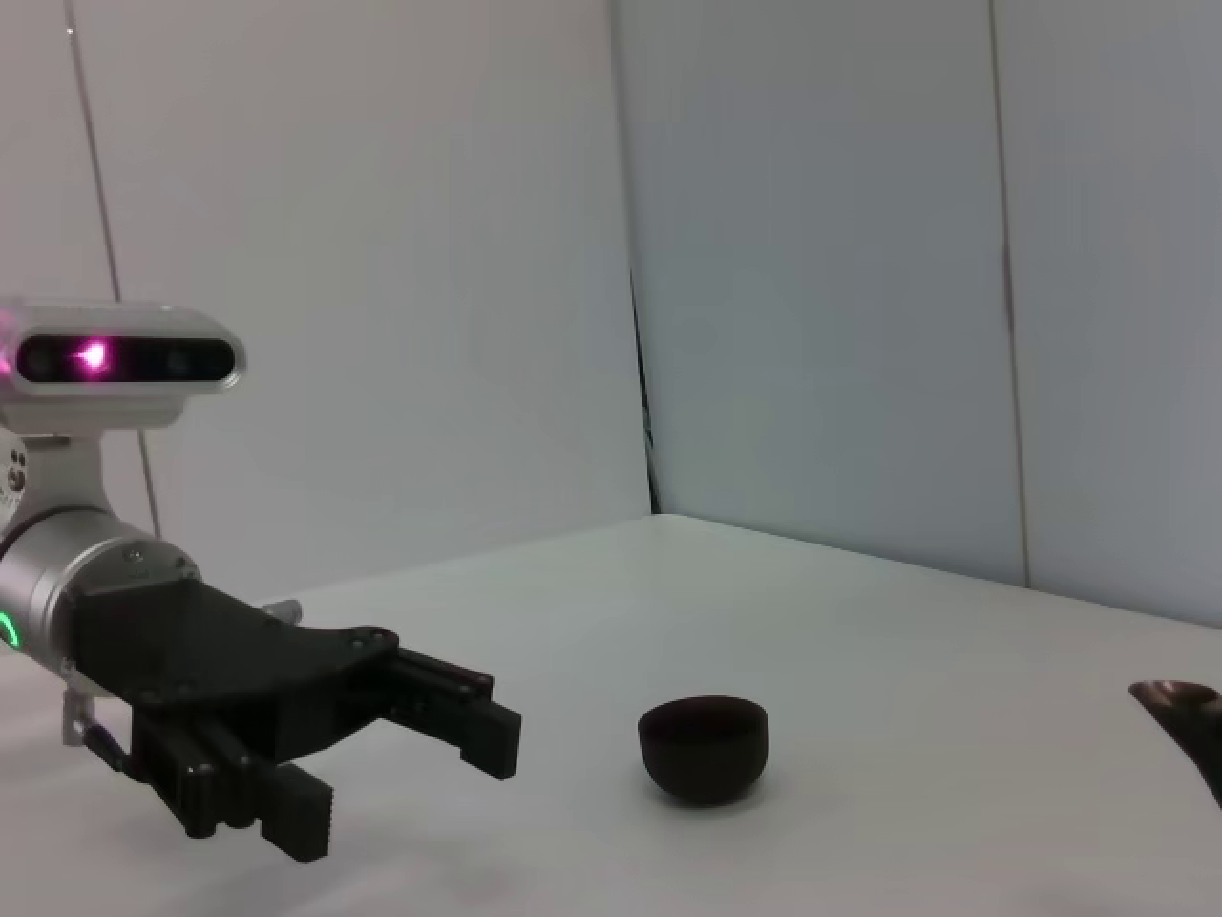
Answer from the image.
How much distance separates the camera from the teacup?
43.0cm

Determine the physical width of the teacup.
4.9cm

